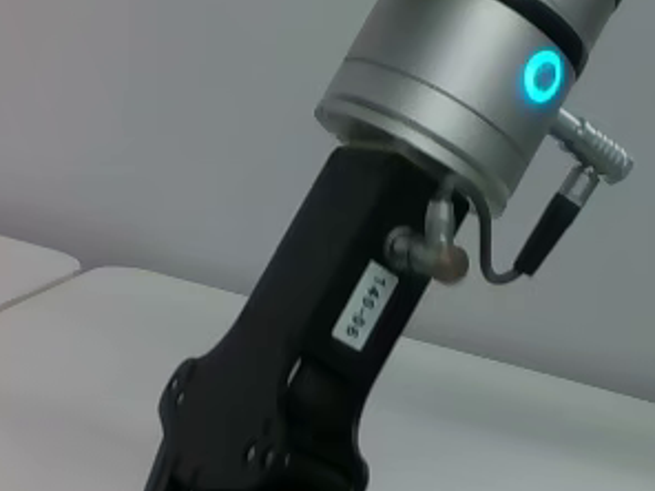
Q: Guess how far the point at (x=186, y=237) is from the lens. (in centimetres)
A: 84.5
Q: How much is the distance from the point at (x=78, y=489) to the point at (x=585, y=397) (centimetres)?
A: 32.7
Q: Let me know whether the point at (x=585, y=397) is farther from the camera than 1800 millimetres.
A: no
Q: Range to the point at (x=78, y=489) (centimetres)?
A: 55.2
